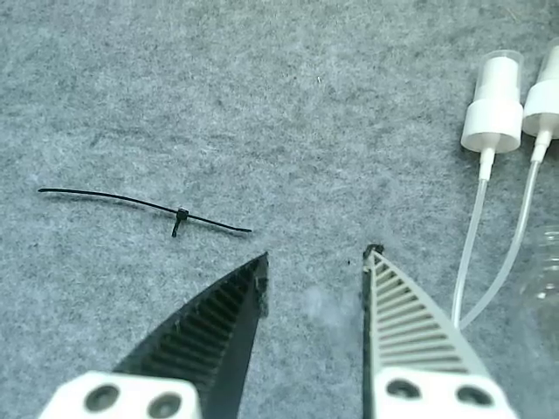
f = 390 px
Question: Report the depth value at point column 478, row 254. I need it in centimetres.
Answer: 17.7 centimetres or so.

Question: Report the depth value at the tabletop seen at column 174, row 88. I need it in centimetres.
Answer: 20.3 centimetres or so.

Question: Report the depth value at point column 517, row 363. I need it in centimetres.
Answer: 16.9 centimetres or so.

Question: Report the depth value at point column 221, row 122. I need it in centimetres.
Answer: 19.8 centimetres or so.

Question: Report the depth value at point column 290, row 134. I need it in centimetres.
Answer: 19.3 centimetres or so.

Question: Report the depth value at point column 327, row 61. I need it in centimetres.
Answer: 19.6 centimetres or so.

